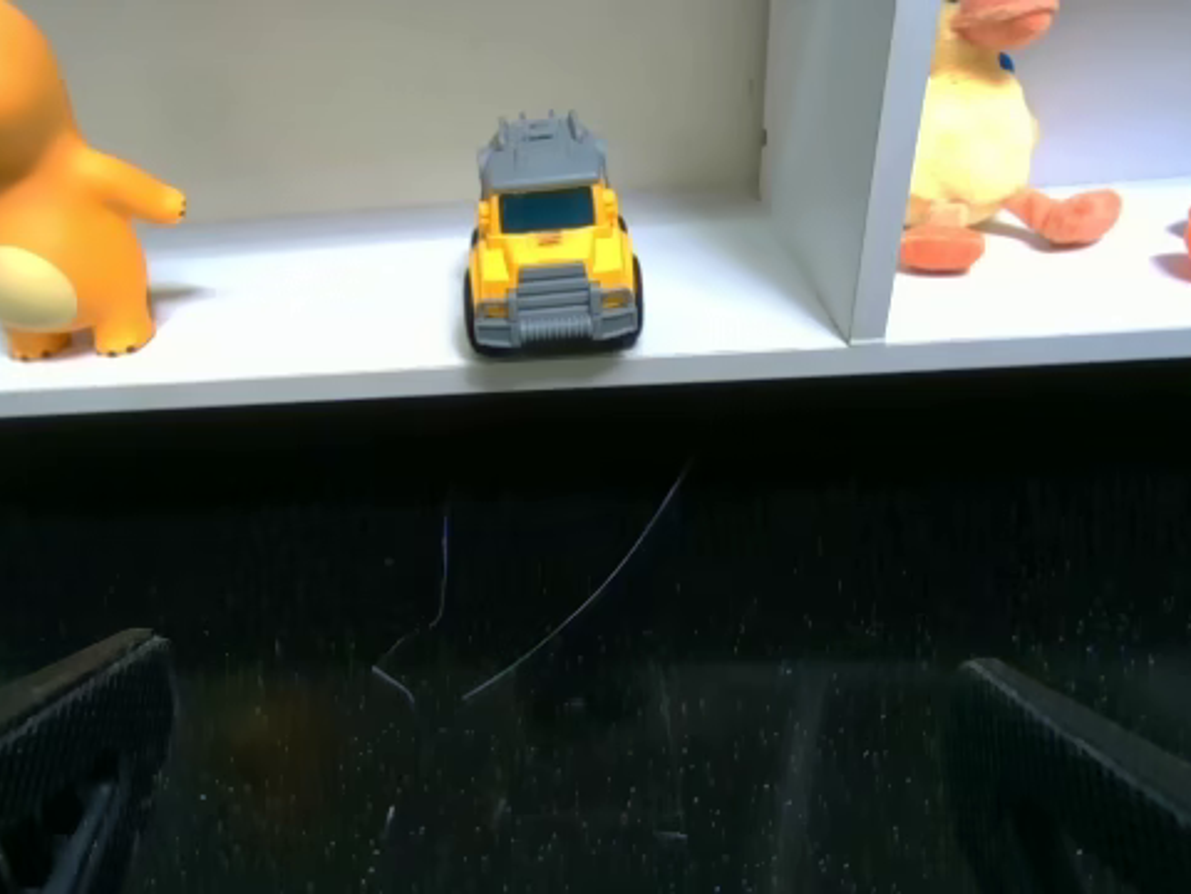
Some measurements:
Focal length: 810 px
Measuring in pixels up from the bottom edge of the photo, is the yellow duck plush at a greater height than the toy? Yes
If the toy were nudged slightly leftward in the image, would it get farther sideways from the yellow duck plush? Yes
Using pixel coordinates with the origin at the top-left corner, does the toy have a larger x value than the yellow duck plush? No
